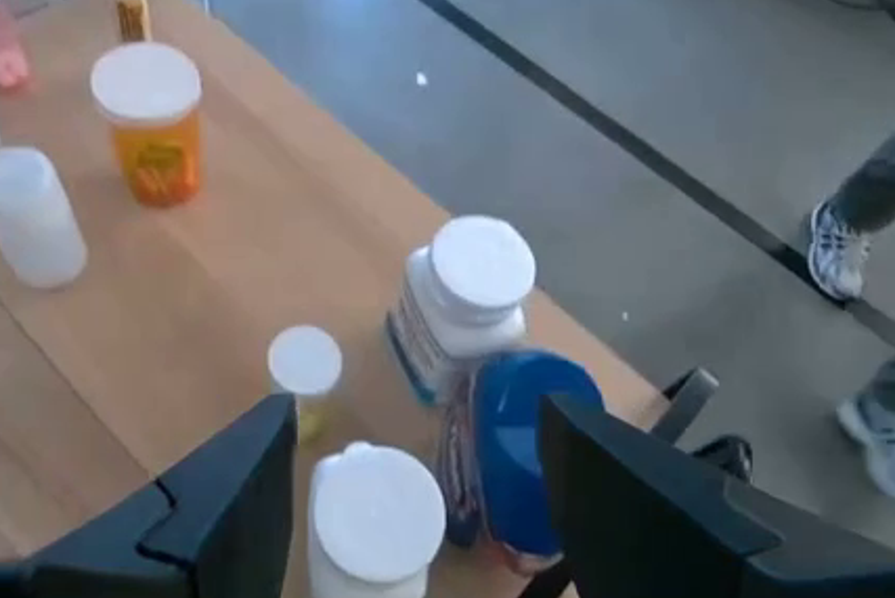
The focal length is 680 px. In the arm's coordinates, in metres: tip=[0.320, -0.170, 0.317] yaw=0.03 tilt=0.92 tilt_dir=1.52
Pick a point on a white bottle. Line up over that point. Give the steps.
White bottle: pixel (372, 534)
Going straight down, the gripper lands at: (364, 546)
Error right in the image ~ 0.002 m
Error up in the image ~ 0.004 m
Image right, in the arm's axes = (cos(yaw), sin(yaw)) = (cos(0.03), sin(0.03)) = (1.000, 0.030)
Image up, in the arm's axes = (-sin(yaw), cos(yaw)) = (-0.030, 1.000)
Move = error right * image right + error up * image up = 0.002 * (1.000, 0.030) + 0.004 * (-0.030, 1.000) = (0.002, 0.004) m
Target = tip + move = (0.320, -0.170) + (0.002, 0.004) = (0.322, -0.166) m
Distance to move = sqrt(0.002**2 + 0.004**2) = 0.004 m
Lined up before moving (within 0.02 m)? 0.004 < 0.02, so yes
